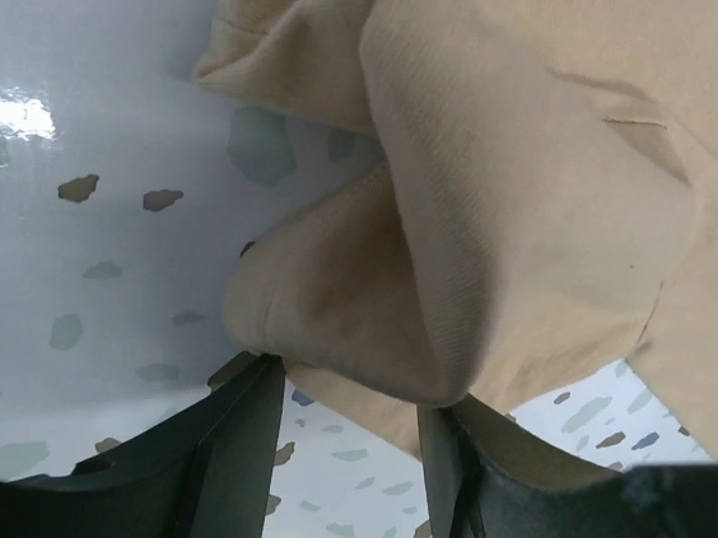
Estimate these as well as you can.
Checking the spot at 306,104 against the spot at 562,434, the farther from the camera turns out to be the spot at 562,434.
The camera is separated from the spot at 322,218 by 117 mm.
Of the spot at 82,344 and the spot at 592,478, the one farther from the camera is the spot at 82,344.
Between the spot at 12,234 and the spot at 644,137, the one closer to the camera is the spot at 12,234.
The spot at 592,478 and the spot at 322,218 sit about 77 mm from each other.
